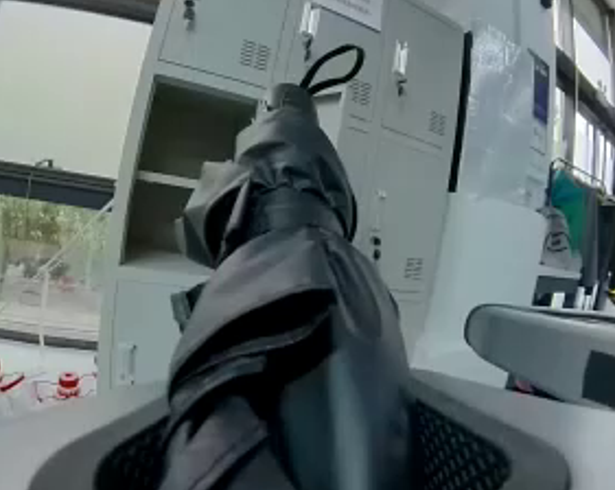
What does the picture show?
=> A folded dark umbrella stands in the foreground before grey metal lockers, with windows on both sides and a grey padded item at the right.
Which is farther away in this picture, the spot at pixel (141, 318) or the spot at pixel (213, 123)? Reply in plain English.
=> Of the spot at pixel (141, 318) and the spot at pixel (213, 123), the more remote from the camera is the spot at pixel (213, 123).
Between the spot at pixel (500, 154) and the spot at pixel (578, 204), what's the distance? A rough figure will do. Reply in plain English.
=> The 3D distance between the spot at pixel (500, 154) and the spot at pixel (578, 204) comes to 1388 mm.
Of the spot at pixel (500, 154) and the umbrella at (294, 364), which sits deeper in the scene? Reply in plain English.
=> Comparing the spot at pixel (500, 154) with the umbrella at (294, 364), the object at greater depth is the spot at pixel (500, 154).
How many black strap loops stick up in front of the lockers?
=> There is one black strap loop.
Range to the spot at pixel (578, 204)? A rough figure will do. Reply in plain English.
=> Judging by eye, the spot at pixel (578, 204) is 1915 mm from the camera.
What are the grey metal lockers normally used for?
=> They are used for storing and locking away belongings.
